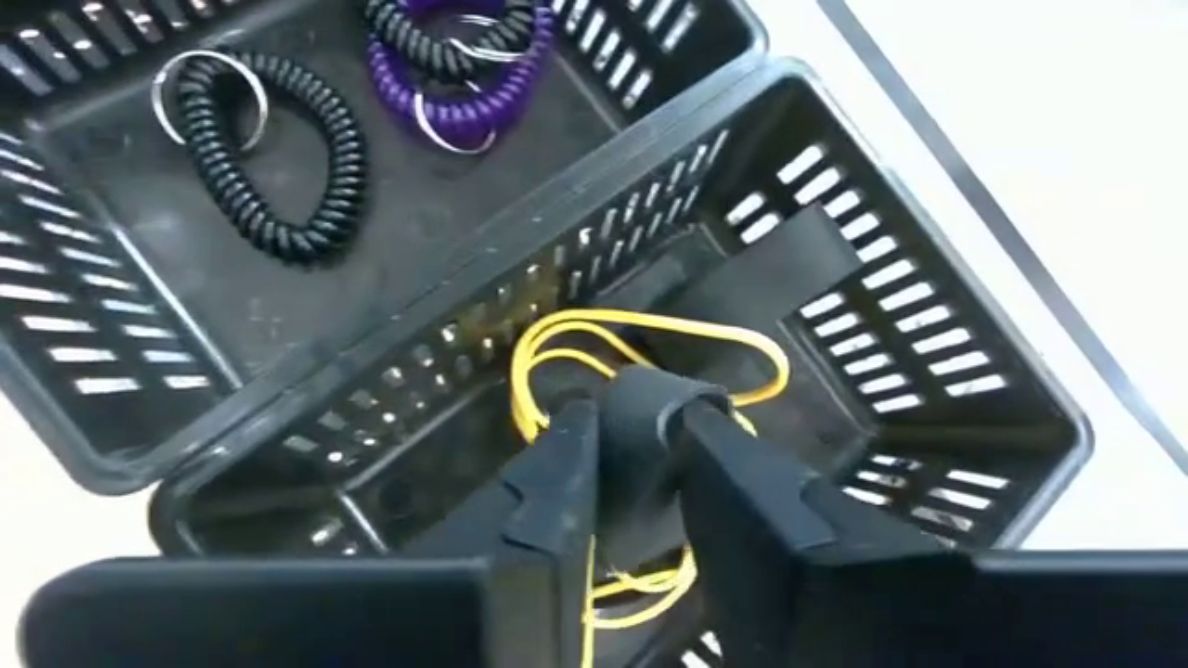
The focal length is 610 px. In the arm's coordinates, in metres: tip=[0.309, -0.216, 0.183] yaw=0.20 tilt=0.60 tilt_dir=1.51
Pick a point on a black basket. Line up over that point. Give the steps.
Black basket: at (154, 314)
Going straight down, the gripper lands at: (592, 443)
Gap right in the picture ≈ -0.107 m
Gap up in the picture ≈ 0.029 m
Picture right, in the arm's axes = (cos(yaw), sin(yaw)) = (cos(0.20), sin(0.20)) = (0.980, 0.199)
Picture up, in the arm's axes = (-sin(yaw), cos(yaw)) = (-0.199, 0.980)
Move = gap right × picture right + gap up × picture up = -0.107 × (0.980, 0.199) + 0.029 × (-0.199, 0.980) = (-0.111, 0.007) m
Target = tip + move = (0.309, -0.216) + (-0.111, 0.007) = (0.198, -0.209) m
Length of the move = √((-0.111)² + 0.007²) = 0.111 m
Lined up before the move (within 0.02 m)? 0.111 ≥ 0.02, so no
